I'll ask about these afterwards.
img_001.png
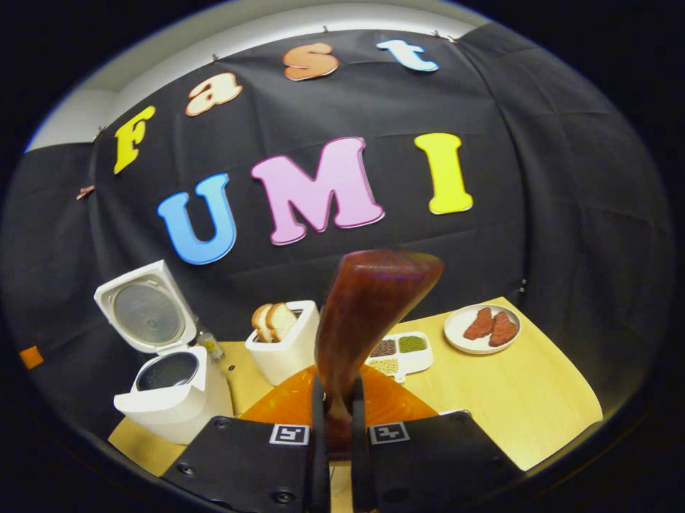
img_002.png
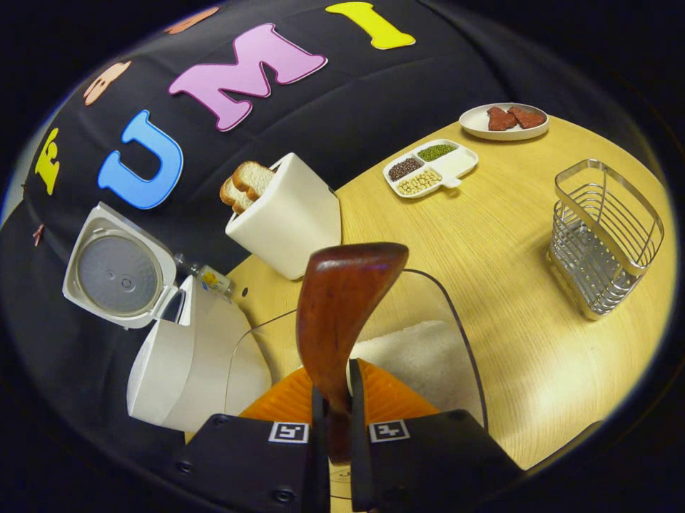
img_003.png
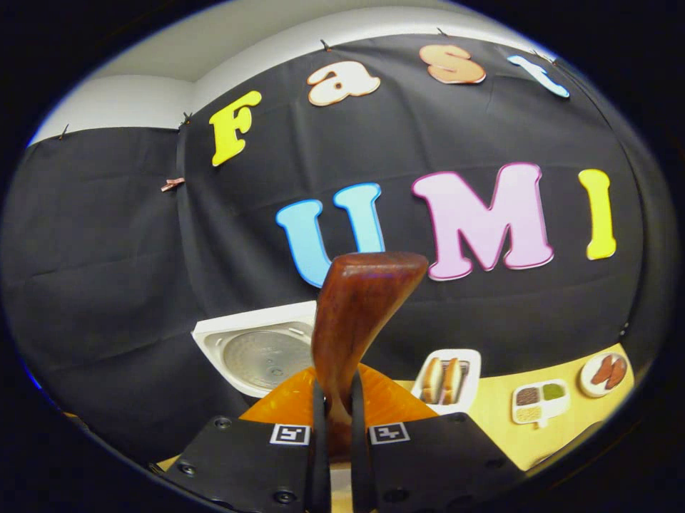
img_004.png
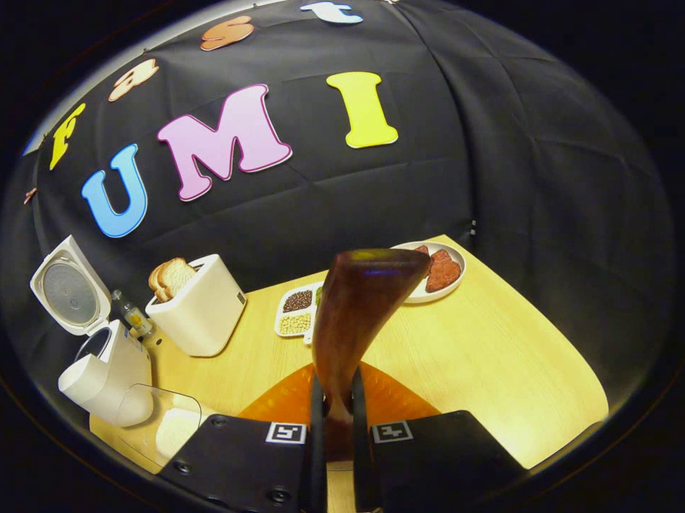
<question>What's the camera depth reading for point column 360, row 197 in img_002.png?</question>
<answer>46.9 cm</answer>
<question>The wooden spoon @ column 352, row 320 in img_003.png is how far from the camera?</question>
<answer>7.6 cm</answer>
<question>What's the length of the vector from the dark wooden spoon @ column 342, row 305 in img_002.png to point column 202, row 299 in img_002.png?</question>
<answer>29.2 cm</answer>
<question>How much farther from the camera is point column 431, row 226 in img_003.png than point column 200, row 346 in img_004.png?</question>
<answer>21.4 cm</answer>
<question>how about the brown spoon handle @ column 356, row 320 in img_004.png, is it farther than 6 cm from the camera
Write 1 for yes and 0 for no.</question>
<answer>1</answer>
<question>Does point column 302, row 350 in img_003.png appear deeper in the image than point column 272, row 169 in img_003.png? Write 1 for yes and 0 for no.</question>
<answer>0</answer>
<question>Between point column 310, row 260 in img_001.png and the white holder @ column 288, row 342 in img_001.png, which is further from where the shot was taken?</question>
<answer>Point column 310, row 260 in img_001.png</answer>
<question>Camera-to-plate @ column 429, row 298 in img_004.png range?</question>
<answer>37.2 cm</answer>
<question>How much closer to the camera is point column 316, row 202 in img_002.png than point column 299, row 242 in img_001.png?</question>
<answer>36.9 cm</answer>
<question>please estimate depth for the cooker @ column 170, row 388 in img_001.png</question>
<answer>24.1 cm</answer>
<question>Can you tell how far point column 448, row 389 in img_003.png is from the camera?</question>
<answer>31.7 cm</answer>
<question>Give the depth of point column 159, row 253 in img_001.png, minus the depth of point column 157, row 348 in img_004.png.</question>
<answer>22.3 cm</answer>
